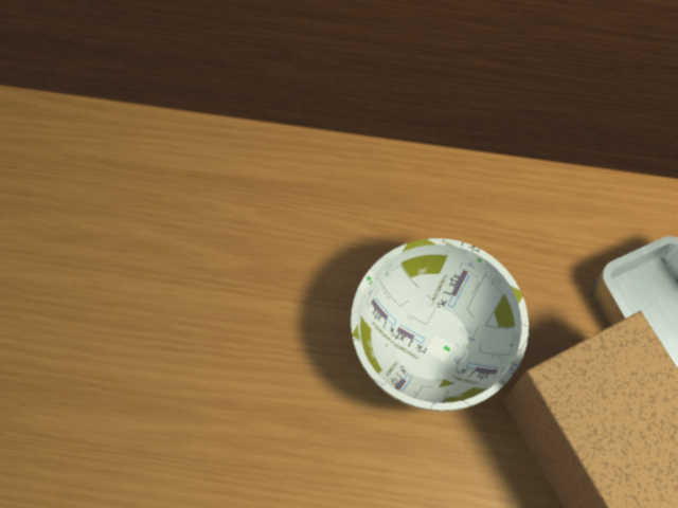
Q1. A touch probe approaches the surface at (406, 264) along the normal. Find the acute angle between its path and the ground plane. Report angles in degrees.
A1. 17

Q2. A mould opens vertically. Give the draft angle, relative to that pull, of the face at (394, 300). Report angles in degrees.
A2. 35

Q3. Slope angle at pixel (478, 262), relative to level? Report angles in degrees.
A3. 80

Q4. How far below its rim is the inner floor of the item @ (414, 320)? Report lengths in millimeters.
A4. 51

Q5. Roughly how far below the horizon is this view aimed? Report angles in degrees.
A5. 71

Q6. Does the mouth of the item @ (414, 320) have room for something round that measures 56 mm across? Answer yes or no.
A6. yes

